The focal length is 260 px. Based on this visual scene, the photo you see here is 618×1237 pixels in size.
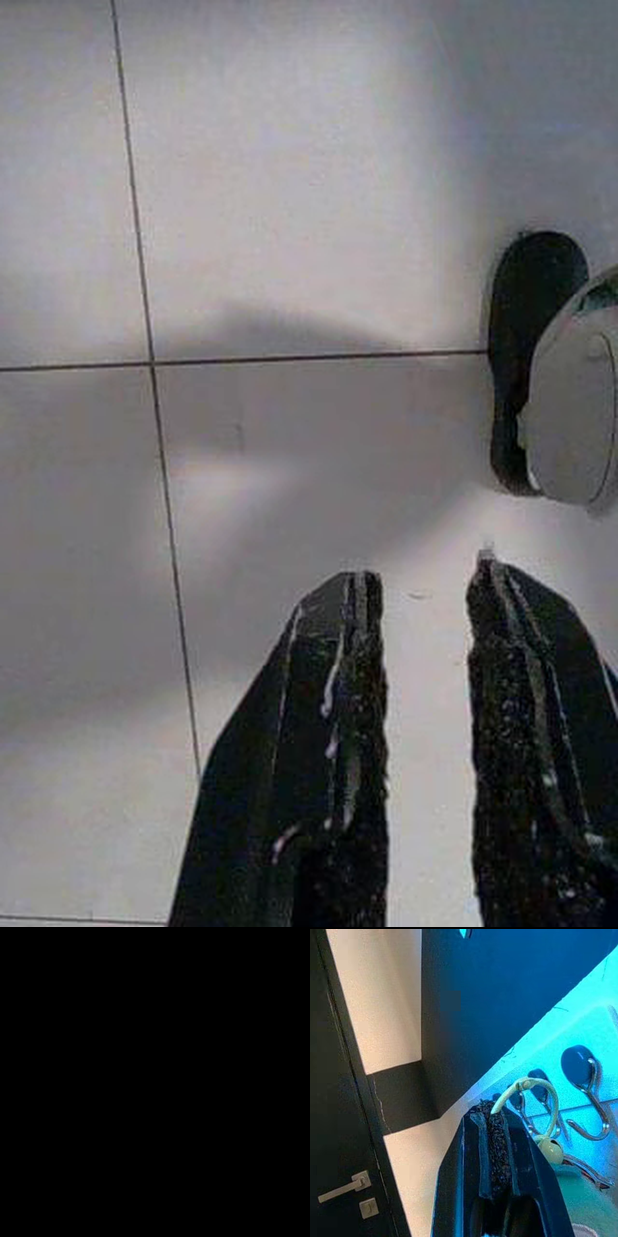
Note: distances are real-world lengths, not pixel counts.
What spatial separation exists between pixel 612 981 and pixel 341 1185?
92.9 cm

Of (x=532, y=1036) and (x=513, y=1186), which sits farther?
(x=532, y=1036)

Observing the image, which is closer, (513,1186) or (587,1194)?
(513,1186)

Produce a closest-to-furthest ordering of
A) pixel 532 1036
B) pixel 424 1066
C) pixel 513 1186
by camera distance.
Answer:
pixel 513 1186 < pixel 532 1036 < pixel 424 1066

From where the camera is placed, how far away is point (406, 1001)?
877 millimetres

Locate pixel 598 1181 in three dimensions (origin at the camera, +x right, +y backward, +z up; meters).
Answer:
(0.066, -0.129, -0.048)

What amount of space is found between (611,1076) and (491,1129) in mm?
59

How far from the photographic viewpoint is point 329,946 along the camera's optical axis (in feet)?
2.933

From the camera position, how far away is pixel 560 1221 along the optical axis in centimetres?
6.5

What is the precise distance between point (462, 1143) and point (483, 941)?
16.5 centimetres

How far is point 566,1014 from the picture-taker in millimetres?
123

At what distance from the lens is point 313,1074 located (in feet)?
2.794

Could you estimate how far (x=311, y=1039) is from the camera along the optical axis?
861 mm

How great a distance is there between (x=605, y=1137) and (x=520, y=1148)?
0.060m

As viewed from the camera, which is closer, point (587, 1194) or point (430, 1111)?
point (587, 1194)

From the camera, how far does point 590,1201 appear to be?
0.102 metres

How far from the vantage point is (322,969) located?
885mm

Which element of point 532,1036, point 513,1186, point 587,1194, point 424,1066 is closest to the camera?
point 513,1186

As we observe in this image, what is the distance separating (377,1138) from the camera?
0.847m

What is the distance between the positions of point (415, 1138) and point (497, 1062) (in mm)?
686

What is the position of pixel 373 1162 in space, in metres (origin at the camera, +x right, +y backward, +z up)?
(-0.291, -0.837, -0.256)

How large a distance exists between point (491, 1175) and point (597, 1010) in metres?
0.080

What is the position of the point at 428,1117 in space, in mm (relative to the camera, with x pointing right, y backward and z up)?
(-118, -864, -116)
